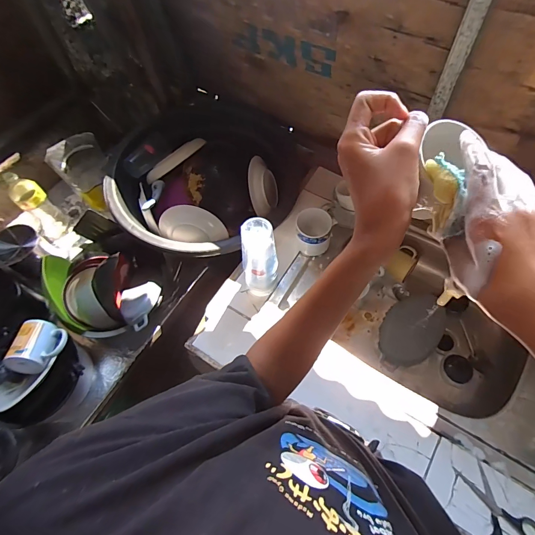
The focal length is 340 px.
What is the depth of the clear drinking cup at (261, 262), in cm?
72.4
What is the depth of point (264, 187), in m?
0.95
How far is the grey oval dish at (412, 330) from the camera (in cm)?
83.4
